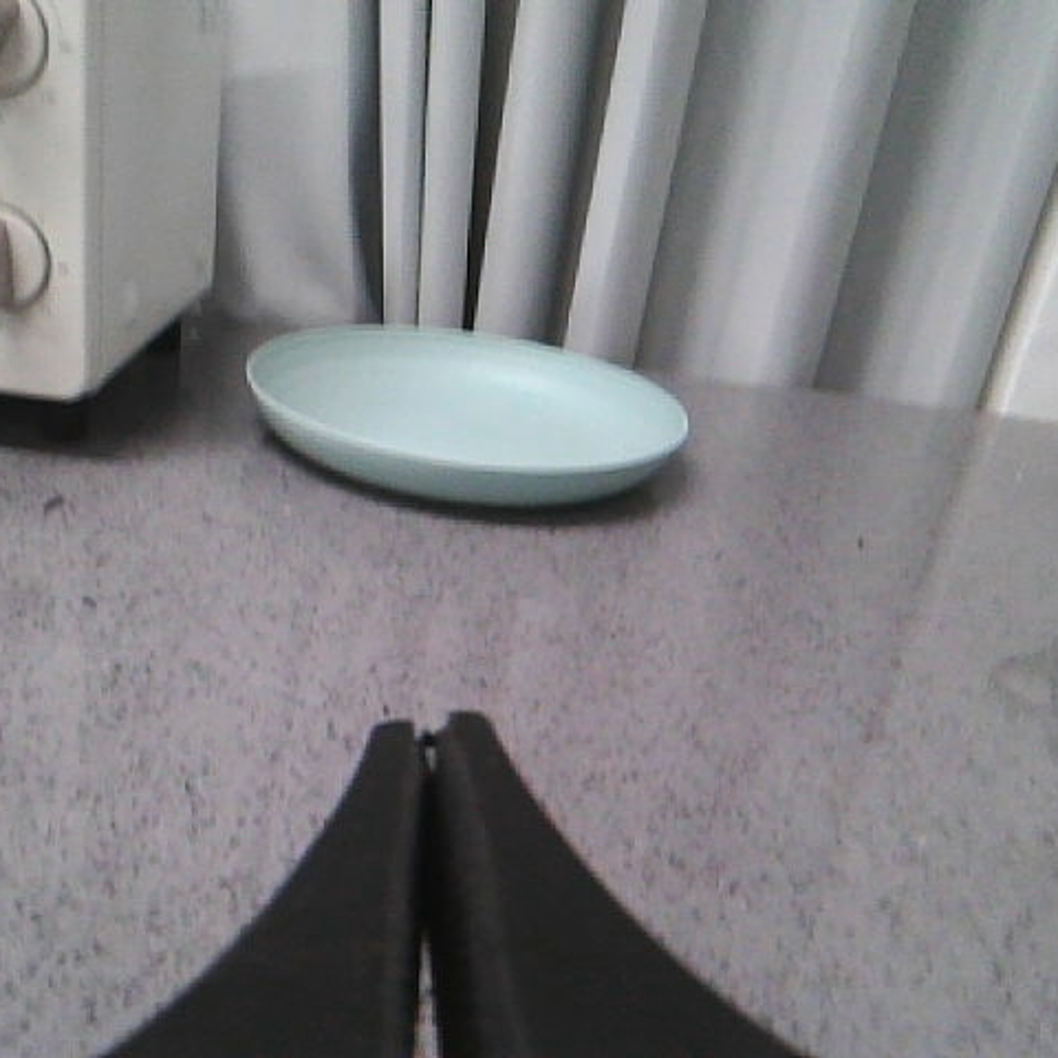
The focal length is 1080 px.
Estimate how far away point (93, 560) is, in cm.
36.1
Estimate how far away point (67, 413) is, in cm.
43.6
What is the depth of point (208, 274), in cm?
58.6
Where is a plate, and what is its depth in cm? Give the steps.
Position in the image: (428, 413)
Opposite edges: (253, 395), (683, 438)
Span in pixels = sqrt((683 - 253)^2 + (438 - 395)^2) = 432 px
True span ≈ 19.4 cm
Depth = focal length * true span / span in pixels = 1080 * 19.4 / 432 = 48.5 cm
